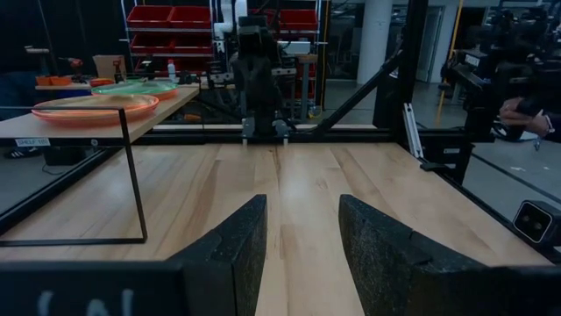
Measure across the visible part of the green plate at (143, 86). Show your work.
Actual size: about 15.2 cm
Edge pixels: (94, 88), (176, 88)
Size in pixels = 176 - 94 = 82 px
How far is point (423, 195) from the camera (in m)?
0.510
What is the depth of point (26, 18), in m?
2.749
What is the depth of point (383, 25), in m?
4.285
